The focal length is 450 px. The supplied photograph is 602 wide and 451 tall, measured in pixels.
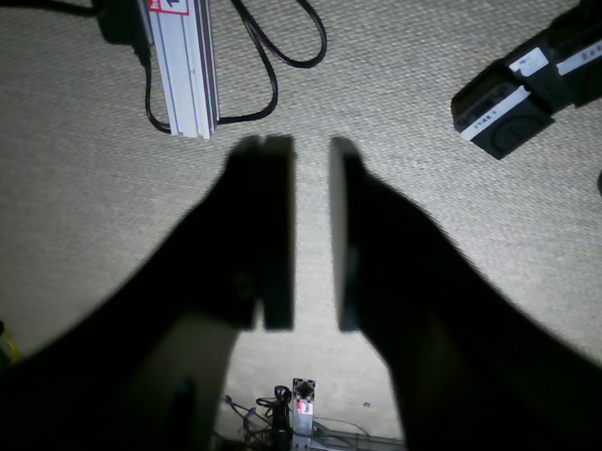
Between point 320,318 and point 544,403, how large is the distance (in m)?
1.082

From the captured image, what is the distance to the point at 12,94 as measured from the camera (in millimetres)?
731

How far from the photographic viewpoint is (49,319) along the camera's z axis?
1255 millimetres

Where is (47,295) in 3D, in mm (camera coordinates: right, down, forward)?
(-647, 179, 1170)

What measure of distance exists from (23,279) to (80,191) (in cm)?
40.7

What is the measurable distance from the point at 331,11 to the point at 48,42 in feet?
1.377

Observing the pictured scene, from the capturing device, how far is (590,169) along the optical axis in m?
0.704

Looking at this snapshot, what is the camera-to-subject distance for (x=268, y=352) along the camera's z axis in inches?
49.82

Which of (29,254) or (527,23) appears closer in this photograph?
(527,23)

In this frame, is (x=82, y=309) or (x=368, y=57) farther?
(x=82, y=309)

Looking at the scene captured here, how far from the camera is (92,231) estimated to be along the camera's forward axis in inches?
37.87

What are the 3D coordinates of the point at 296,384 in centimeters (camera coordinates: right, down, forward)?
(-1.4, 48.5, 140.0)

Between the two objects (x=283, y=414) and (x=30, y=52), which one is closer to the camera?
(x=30, y=52)

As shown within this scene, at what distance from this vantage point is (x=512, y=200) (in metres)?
0.771

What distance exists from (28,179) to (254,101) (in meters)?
0.500

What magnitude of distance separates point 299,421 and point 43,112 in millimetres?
1219

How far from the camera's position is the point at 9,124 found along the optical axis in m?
0.777

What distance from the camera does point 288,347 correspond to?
48.73 inches

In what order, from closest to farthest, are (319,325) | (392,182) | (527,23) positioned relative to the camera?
(527,23) → (392,182) → (319,325)

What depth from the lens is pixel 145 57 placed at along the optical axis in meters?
0.640

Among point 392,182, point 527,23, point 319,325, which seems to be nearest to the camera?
point 527,23

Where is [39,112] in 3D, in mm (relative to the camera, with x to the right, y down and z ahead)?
(-437, -190, 750)

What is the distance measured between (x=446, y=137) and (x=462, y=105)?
7.8 centimetres
